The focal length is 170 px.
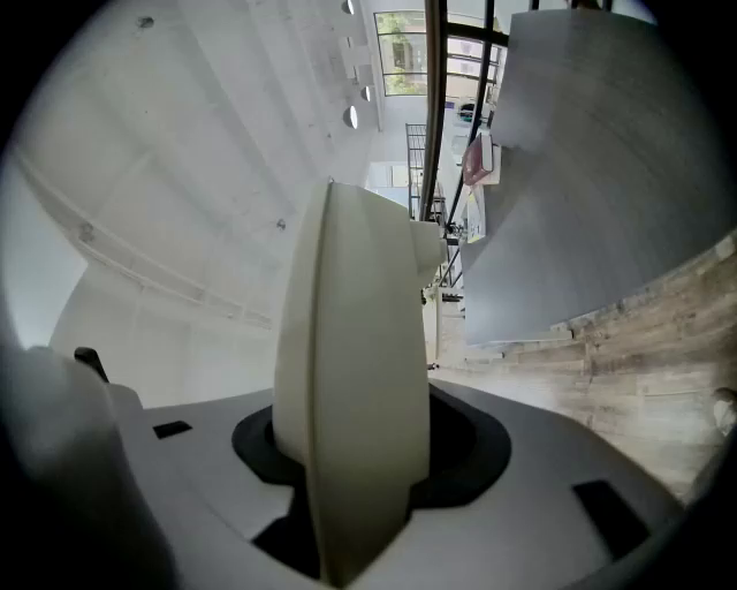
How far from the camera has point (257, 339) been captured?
2.684 m

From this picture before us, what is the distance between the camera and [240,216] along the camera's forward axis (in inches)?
92.47

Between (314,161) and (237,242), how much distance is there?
11.949ft

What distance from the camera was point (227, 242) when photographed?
2.187m

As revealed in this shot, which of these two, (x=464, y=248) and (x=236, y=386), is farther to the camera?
(x=236, y=386)

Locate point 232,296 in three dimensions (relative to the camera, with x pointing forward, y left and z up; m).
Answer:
(2.318, 2.214, -0.042)

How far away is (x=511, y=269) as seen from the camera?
523 mm

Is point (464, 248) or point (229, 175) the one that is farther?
point (229, 175)

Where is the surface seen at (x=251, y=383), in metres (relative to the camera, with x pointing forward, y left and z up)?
(2.467, 2.085, -1.553)

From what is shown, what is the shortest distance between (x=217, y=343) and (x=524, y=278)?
3.141m

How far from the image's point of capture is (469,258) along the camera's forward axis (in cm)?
93.9

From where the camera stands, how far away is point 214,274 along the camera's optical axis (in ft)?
6.604

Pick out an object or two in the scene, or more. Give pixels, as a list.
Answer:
- telephone [344, 345]
- table [598, 151]

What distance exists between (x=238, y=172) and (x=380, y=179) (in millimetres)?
4988

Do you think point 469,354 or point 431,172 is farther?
point 469,354

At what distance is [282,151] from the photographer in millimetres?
3043

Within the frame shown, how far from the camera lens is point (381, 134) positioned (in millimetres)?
5655

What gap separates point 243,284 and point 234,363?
1311 mm
